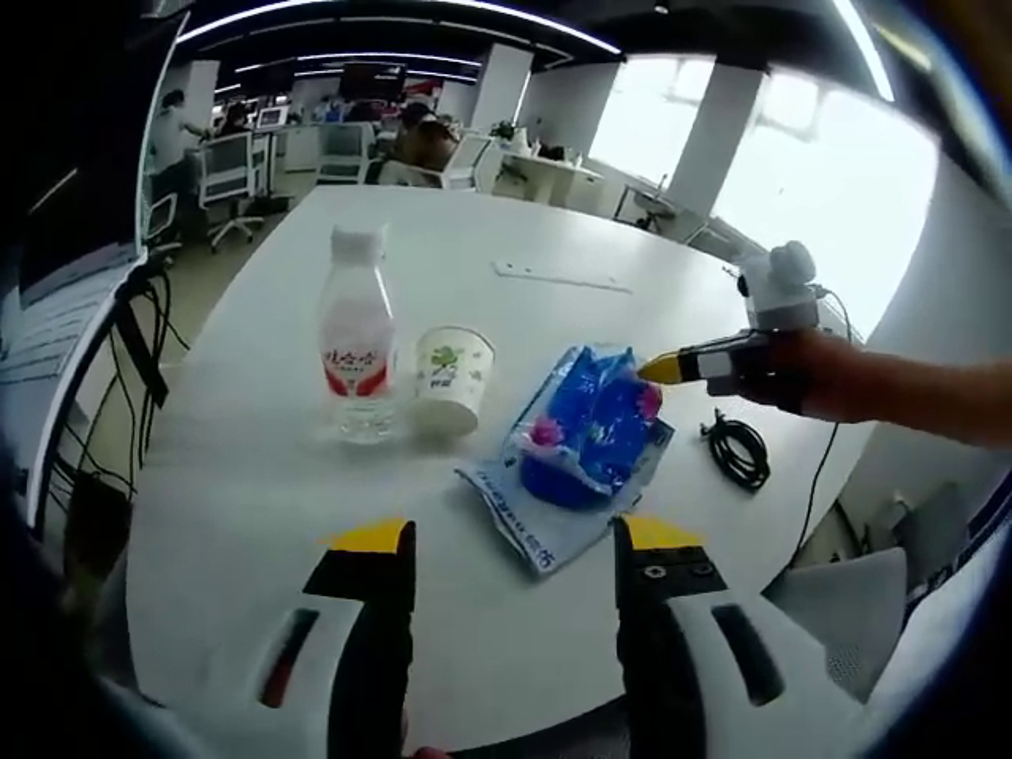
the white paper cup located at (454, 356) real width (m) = 0.06
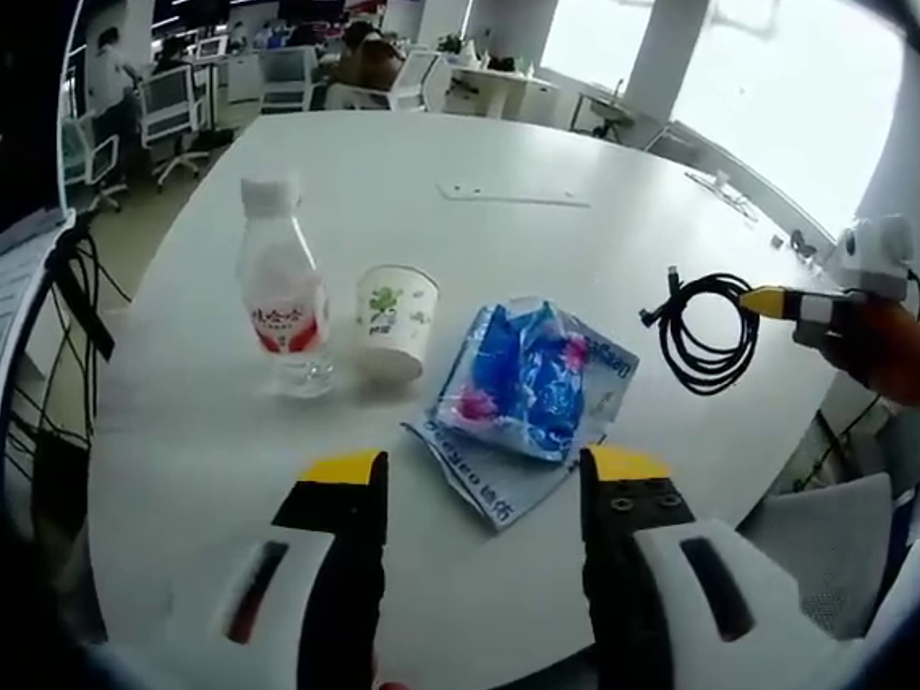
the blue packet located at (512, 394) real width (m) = 0.11
